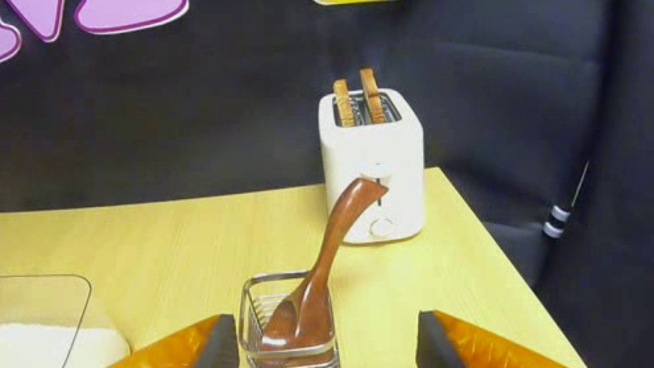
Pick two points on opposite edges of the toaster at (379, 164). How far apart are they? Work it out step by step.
Real span ≈ 11.8 cm
Edges: (324, 170), (422, 161)
Span in the image = √((422 - 324)² + (170 - 161)²) = 98 px
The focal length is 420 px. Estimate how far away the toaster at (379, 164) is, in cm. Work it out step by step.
Distance = focal length · real span / span in the image = 420 · 11.8 / 98 = 50.6 cm
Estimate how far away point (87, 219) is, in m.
0.668
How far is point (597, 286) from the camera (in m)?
0.551
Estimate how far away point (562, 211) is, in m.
0.644
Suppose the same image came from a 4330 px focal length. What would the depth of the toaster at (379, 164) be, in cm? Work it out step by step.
Distance = focal length · real span / span in the image = 4330 · 11.8 / 98 = 521.4 cm
